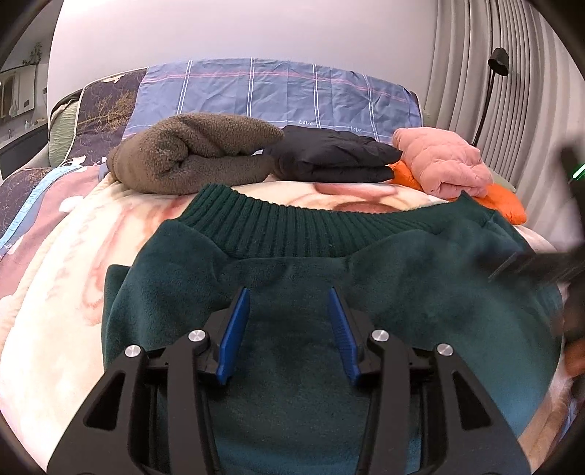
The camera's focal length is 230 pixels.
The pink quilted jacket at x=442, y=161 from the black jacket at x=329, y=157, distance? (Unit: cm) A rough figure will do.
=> My estimate is 29 cm.
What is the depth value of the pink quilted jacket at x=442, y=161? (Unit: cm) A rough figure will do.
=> The camera is 41 cm from the pink quilted jacket at x=442, y=161.
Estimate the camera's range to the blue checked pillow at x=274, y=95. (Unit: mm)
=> Looks like 857 mm.
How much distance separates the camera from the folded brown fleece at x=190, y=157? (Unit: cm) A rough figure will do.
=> Around 29 cm.
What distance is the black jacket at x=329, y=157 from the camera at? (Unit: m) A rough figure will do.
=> Estimated at 0.37 m.
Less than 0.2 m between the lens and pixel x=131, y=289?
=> Yep.
